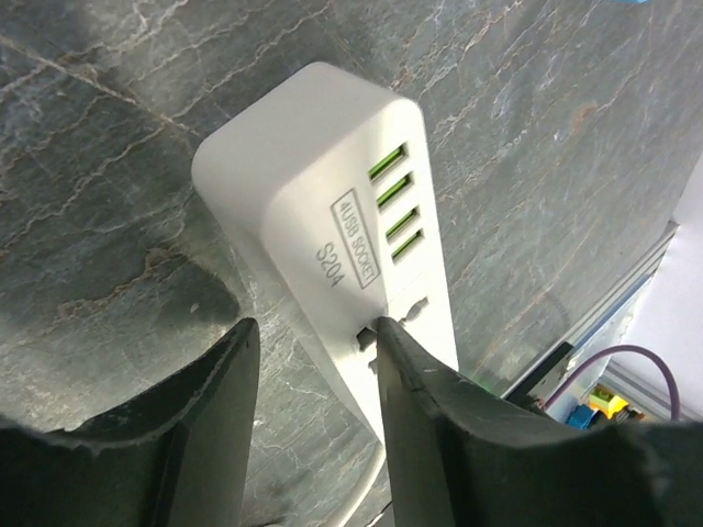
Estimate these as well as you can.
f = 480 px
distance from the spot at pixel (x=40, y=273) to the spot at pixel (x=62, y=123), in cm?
3.4cm
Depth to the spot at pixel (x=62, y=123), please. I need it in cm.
8.8cm
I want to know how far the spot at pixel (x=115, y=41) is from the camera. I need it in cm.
8.8cm
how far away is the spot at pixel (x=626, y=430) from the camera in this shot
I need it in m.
0.035m
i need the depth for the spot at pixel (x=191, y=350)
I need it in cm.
14.4cm
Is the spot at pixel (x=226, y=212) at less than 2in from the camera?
no
